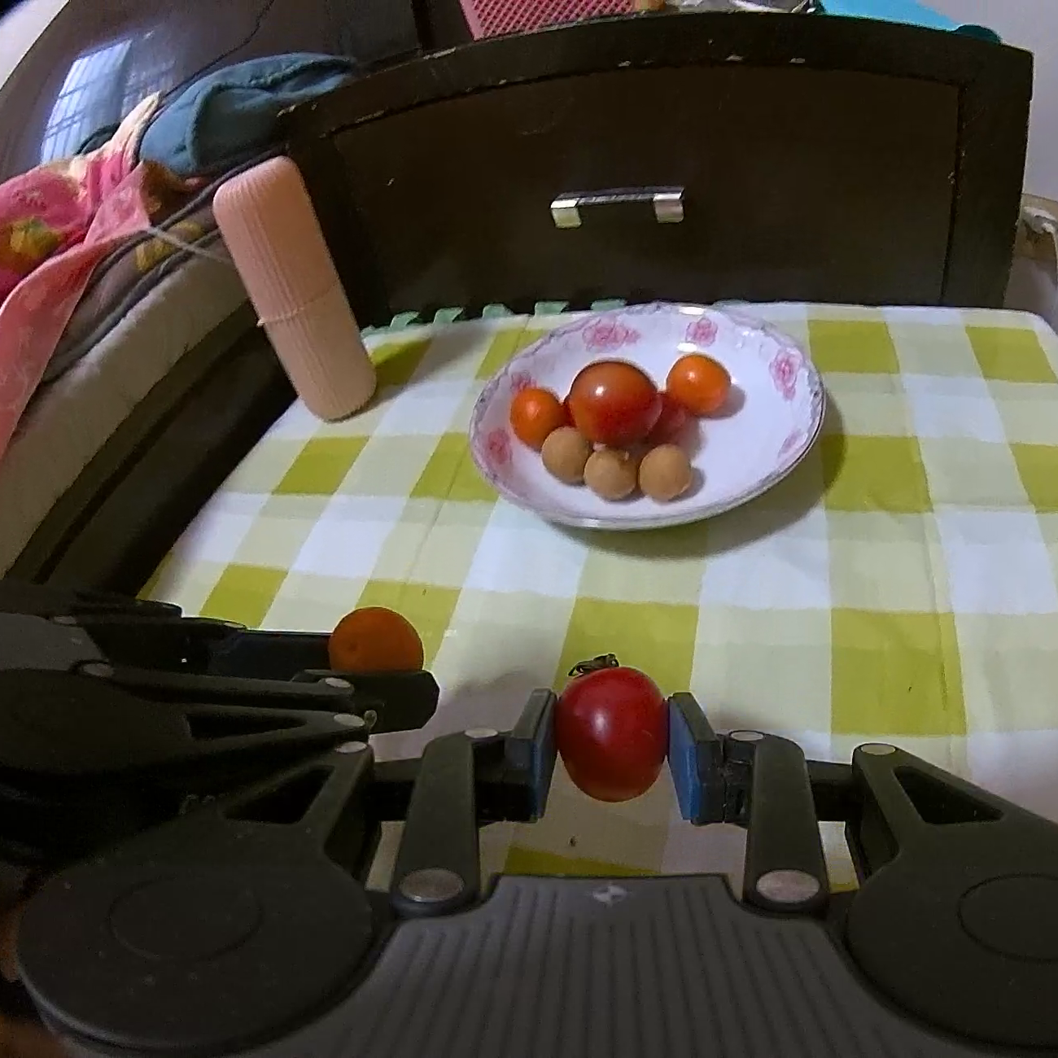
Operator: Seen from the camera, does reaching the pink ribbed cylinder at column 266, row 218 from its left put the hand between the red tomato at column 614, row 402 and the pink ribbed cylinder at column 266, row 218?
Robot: no
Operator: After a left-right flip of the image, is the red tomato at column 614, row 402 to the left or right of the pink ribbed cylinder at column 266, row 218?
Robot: left
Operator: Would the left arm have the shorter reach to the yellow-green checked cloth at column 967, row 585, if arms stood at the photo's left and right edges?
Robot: no
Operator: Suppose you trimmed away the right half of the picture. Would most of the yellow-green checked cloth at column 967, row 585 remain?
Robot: no
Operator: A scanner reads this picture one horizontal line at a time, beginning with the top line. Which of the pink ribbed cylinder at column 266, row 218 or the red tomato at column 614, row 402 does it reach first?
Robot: the pink ribbed cylinder
